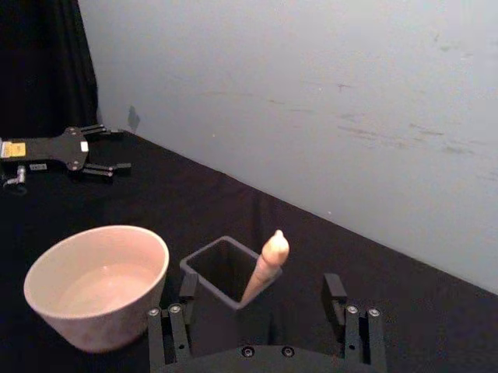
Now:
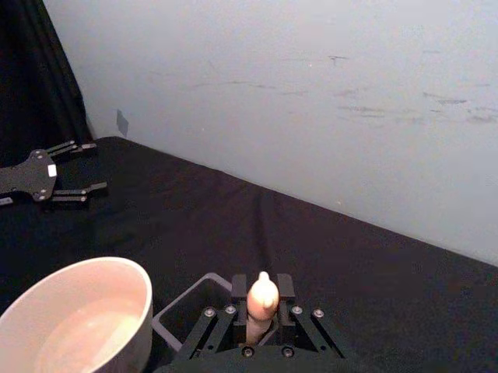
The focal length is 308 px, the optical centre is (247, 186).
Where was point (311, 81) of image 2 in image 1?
[318, 102]
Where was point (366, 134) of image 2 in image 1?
[360, 153]
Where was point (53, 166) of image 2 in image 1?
[85, 143]
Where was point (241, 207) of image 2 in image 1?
[241, 206]
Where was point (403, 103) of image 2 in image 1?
[393, 130]
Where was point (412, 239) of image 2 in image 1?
[389, 248]
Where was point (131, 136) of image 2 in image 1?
[140, 132]
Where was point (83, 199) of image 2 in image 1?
[110, 174]
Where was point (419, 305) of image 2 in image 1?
[389, 299]
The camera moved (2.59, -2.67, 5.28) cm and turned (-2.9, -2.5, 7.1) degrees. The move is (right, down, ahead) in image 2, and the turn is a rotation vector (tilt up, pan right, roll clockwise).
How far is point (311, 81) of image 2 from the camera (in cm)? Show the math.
Match in image 1: (318, 102)
Lens distortion: small
With the camera's turn undone = (318, 102) rotated by (2.9, 2.5, -7.1) degrees = (321, 75)
Shift in x = 321 - 311 = 10 px
Pixels from centre = 321 - 247 = 74 px
Depth = (focal length * move right - pixels from centre * move ahead) / shift = (308 * 2.59 - 74 * 5.28) / 10 = (797.72 - 390.72) / 10 = 407 / 10 = 40.7 cm
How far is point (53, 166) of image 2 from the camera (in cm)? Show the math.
Match in image 1: (85, 143)
Lens distortion: small
With the camera's turn undone = (85, 143) rotated by (2.9, 2.5, -7.1) degrees = (96, 147)
Shift in x = 96 - 53 = 43 px
Pixels from centre = 96 - 247 = -151 px
Depth = (focal length * move right - pixels from centre * move ahead) / shift = (308 * 2.59 - (-151) * 5.28) / 43 = (797.72 - (-797.28)) / 43 = 1595 / 43 = 37.1 cm
